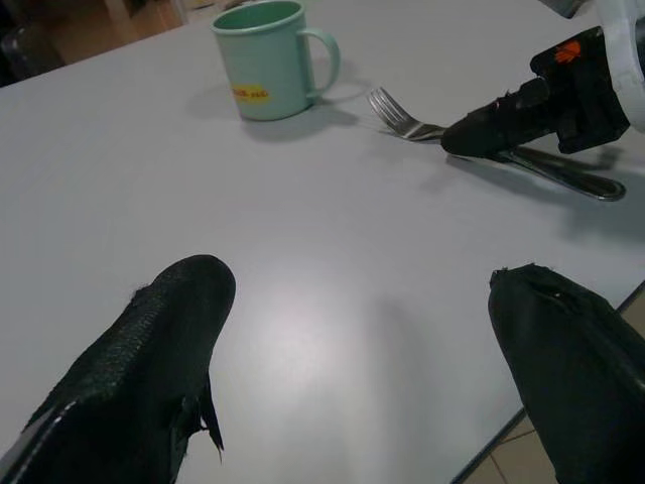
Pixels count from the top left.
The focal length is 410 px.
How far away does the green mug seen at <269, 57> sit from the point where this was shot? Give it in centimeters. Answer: 32.2
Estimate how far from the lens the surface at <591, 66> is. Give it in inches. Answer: 7.7
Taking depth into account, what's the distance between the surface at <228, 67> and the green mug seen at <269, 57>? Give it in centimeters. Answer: 3.8
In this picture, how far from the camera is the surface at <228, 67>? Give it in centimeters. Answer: 33.5
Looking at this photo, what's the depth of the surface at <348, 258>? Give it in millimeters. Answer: 231
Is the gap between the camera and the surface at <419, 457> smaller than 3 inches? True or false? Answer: False.
